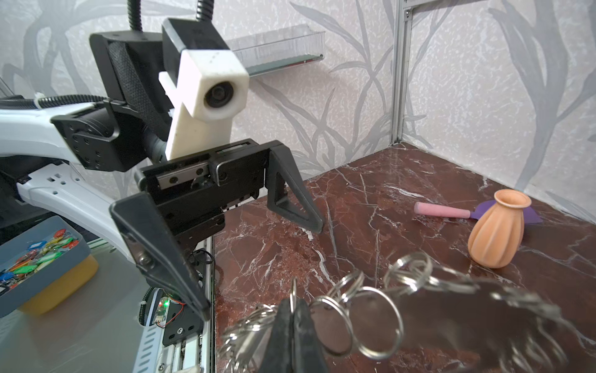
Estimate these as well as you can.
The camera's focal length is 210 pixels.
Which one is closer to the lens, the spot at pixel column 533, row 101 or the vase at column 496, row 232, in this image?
The vase at column 496, row 232, by the look of it.

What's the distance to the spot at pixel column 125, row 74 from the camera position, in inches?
The spot at pixel column 125, row 74 sits about 6.7 in away.

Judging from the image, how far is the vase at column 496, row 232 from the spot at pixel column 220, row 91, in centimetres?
I'd say 42.8 cm.

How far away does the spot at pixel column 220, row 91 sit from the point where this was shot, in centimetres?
About 12.5 cm.

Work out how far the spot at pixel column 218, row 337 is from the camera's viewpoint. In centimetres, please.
37.1 cm from the camera.

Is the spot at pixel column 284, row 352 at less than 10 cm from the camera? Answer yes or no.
yes

